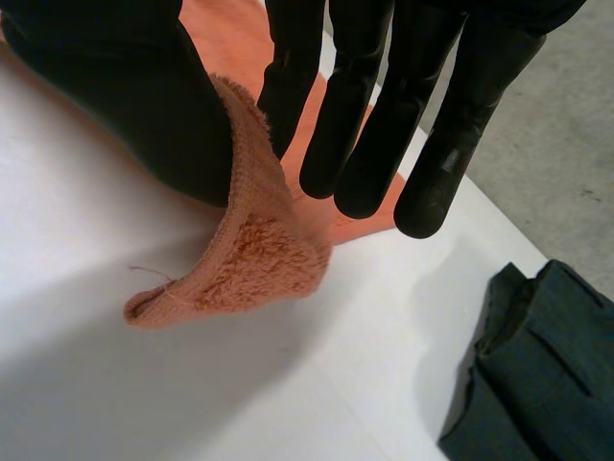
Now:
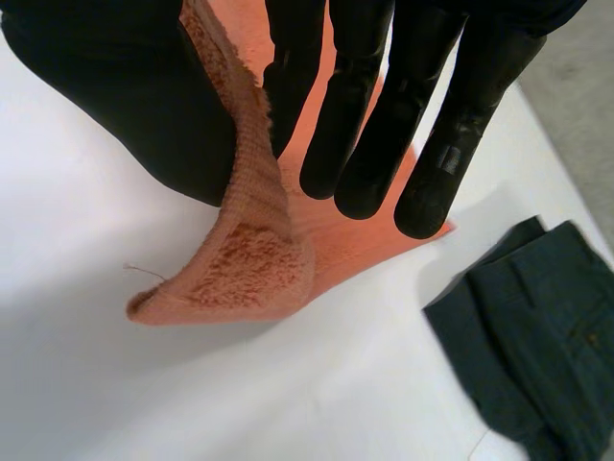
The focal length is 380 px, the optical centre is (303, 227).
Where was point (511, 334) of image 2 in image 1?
[578, 448]
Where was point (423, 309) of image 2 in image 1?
[439, 443]
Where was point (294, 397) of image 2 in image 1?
out of view
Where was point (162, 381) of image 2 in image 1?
out of view
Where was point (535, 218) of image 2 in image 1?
[511, 265]
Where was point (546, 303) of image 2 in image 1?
[596, 380]
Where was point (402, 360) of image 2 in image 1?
out of view
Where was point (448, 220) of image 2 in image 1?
[421, 291]
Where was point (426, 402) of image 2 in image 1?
out of view
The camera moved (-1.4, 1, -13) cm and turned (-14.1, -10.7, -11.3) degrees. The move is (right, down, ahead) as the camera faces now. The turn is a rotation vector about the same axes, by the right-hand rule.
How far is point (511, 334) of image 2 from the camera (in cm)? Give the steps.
Match in image 1: (578, 448)
Lens distortion: small
Without the rotation = (578, 448) rotated by (14.1, 10.7, 11.3) degrees = (612, 414)
Parallax in x = 612 − 511 = 101 px
Pixels from centre = 612 − 303 = 309 px
Depth = (focal length × move right − pixels from centre × move ahead) / parallax = (380 × (-1.4) − 309 × (-13)) / 101 = (-532 − (-4017)) / 101 = 3485 / 101 = 34.5 cm
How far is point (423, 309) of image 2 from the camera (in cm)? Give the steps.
Match in image 1: (439, 443)
Lens distortion: small
Without the rotation = (439, 443) rotated by (14.1, 10.7, 11.3) degrees = (469, 371)
Parallax in y = 371 − 309 = 62 px
Pixels from centre = 371 − 227 = 144 px
Depth = (focal length × move down − pixels from centre × move ahead) / parallax = (380 × 1 − 144 × (-13)) / 62 = (380 − (-1872)) / 62 = 2252 / 62 = 36.3 cm
